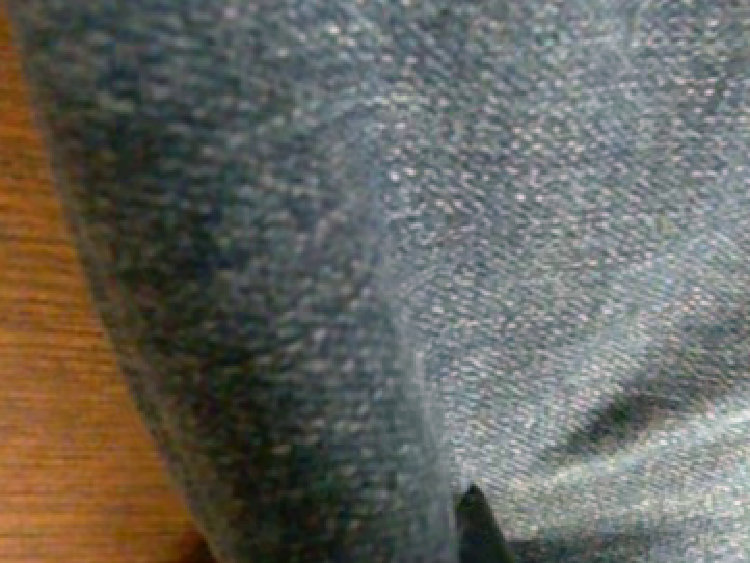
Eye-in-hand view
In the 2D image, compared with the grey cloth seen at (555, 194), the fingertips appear lower.
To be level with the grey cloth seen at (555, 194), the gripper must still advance 2.8 cm.
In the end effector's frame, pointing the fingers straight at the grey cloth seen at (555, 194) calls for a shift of 2.7 cm to the right and 4.0 cm up.
